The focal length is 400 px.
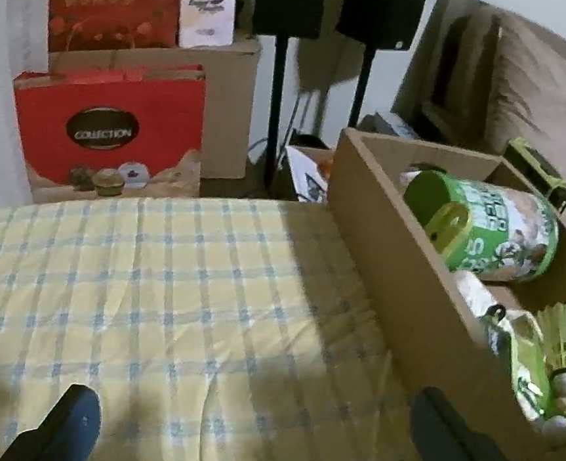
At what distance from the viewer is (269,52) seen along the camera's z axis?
1.020m

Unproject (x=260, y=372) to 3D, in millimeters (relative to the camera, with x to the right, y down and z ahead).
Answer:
(-15, 100, 273)

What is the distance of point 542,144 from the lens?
84.2 centimetres

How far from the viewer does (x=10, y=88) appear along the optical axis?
1.327 ft

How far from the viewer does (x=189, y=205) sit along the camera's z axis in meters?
0.411

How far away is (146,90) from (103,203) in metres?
0.252

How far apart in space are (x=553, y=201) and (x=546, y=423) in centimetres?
43.6

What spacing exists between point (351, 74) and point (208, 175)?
578mm

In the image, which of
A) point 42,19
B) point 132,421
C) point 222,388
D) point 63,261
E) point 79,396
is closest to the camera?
point 79,396

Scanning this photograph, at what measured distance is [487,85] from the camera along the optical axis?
2.962 feet

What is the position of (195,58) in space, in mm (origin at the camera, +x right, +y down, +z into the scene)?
(-142, -293, 630)

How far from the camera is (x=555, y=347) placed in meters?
0.301

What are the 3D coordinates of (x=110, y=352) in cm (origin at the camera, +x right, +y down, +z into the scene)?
(-12.2, 8.5, 26.0)

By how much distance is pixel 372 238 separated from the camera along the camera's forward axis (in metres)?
0.344

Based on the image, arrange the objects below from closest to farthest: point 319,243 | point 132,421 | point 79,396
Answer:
point 79,396
point 132,421
point 319,243

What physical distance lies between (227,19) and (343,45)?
491 millimetres

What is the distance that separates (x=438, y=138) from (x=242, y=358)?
843mm

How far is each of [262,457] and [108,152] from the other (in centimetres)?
54.5

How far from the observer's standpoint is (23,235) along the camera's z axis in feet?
1.111

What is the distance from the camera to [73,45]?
1.870 ft

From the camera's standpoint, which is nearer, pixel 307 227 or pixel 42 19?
pixel 307 227

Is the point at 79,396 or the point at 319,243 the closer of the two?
the point at 79,396

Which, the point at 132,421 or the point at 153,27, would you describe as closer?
the point at 132,421
